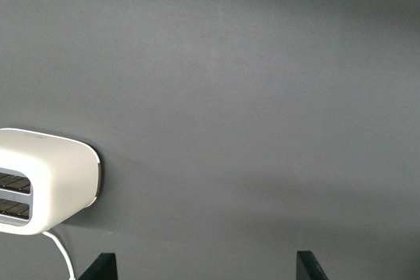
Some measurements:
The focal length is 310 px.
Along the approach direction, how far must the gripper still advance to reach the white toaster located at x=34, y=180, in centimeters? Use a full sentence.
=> Along the gripper's pointing direction, the white toaster located at x=34, y=180 lies ahead of the fingertips by 28.0 cm.
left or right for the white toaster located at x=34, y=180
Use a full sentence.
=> To reach the white toaster located at x=34, y=180, the hand has to go left.
